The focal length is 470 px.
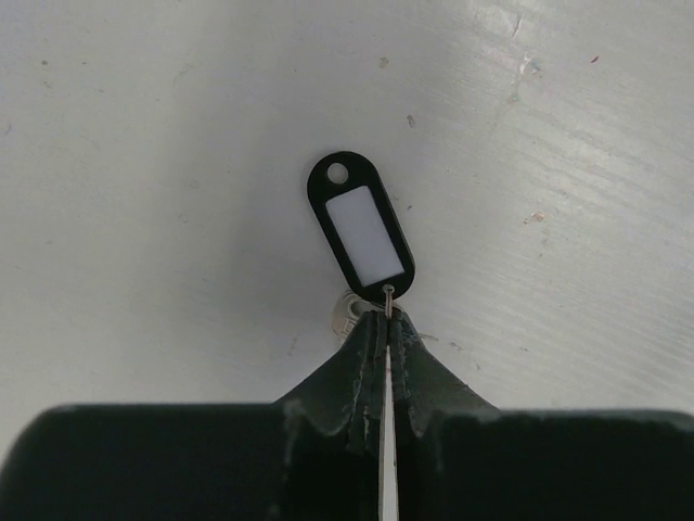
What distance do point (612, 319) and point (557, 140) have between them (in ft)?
0.207

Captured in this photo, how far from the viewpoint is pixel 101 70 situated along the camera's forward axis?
134 millimetres

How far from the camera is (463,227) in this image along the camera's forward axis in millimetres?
139

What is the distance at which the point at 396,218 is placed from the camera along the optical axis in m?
0.141

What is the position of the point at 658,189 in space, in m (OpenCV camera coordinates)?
(0.089, -0.020, 0.126)

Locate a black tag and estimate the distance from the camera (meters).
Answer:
[360,230], 0.143 meters

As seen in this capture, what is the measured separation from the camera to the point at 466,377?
16.2 centimetres

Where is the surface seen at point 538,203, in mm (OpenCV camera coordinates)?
(56, -17, 133)

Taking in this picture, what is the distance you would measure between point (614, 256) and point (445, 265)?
52 millimetres

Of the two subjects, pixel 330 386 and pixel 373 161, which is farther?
pixel 373 161

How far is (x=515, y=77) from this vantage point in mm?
120

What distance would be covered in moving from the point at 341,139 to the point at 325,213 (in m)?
0.022

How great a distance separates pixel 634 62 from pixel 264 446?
0.428ft

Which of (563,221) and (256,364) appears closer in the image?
(563,221)

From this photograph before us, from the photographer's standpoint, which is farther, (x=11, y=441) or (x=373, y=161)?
(x=11, y=441)

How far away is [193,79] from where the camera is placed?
0.132 metres

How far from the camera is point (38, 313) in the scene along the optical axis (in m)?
0.174

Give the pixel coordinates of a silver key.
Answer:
(345, 316)

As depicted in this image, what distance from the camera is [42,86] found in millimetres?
139
